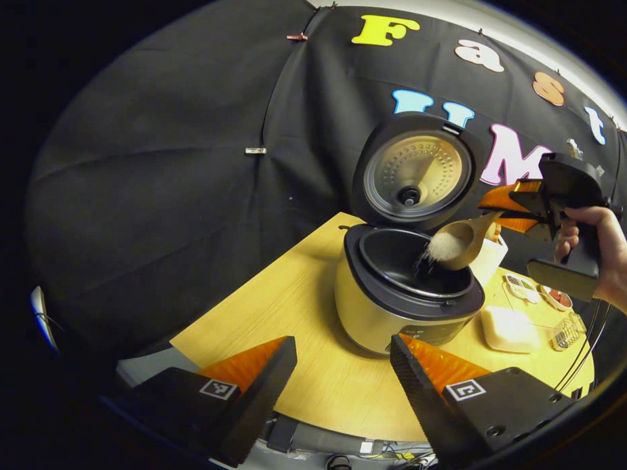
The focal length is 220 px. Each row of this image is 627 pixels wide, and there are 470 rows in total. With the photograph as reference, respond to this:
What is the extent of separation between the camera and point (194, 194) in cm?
64.8

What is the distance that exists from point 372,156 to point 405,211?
5.94 inches

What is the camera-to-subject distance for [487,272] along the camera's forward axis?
1.512 ft

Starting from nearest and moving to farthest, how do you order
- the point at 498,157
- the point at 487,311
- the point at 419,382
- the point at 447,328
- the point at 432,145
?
the point at 419,382 < the point at 447,328 < the point at 432,145 < the point at 487,311 < the point at 498,157

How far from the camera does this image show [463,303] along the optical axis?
23.4 centimetres

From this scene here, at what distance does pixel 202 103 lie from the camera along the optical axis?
1.642 ft

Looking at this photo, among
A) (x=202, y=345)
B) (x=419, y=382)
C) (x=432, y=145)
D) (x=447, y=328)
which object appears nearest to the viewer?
(x=419, y=382)

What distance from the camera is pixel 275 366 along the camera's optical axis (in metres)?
0.100

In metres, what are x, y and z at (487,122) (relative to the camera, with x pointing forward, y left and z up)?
(0.513, -0.632, 0.507)

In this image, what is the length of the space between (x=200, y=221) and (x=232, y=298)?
0.473 m

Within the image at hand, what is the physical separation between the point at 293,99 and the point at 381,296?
90.7 cm

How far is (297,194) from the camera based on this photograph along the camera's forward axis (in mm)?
913

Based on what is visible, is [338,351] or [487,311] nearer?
[338,351]

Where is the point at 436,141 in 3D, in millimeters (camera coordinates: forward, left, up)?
(279, -191, 175)

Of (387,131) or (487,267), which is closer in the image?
(387,131)

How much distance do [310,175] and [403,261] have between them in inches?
22.99

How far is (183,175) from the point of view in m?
0.581

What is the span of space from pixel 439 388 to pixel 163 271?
804 mm

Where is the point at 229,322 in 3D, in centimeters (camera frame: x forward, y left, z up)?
(31.3, 14.4, -16.1)

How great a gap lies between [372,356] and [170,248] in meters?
0.691

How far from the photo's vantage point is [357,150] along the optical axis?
2.492 feet

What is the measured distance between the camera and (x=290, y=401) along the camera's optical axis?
0.672ft

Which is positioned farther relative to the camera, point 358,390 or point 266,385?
point 358,390
